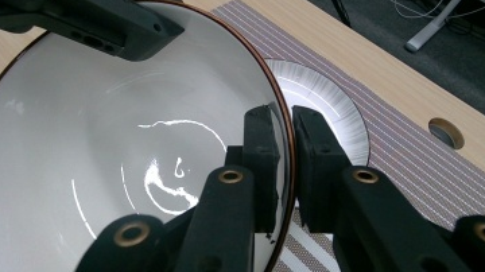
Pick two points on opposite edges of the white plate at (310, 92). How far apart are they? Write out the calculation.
Real size: about 14.8 cm
Edge pixels: (269, 59), (368, 145)
Size in the image = sqrt((368 - 269)^2 + (145 - 59)^2) = 131 px
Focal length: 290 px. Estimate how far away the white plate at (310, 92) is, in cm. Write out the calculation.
Depth = focal length * real size / size in the image = 290 * 14.8 / 131 = 32.8 cm
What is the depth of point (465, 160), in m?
0.363
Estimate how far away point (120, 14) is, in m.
0.092
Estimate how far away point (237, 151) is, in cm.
8.0
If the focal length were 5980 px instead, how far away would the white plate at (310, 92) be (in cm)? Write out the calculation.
Depth = focal length * real size / size in the image = 5980 * 14.8 / 131 = 675.6 cm
